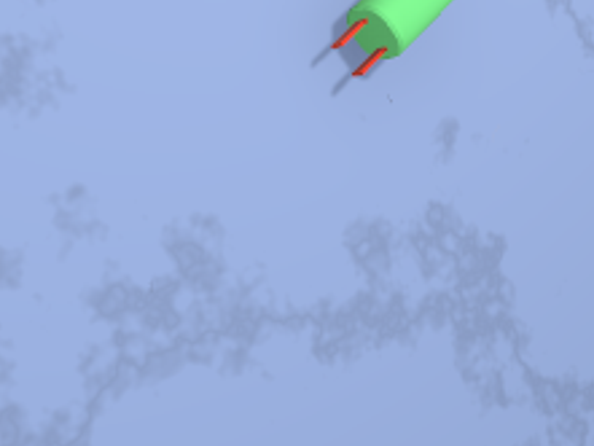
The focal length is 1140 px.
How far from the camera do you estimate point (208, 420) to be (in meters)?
0.39

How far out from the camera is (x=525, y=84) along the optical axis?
0.47 metres

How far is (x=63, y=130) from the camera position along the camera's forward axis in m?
0.36

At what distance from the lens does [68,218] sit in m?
0.36

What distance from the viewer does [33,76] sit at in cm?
35.8
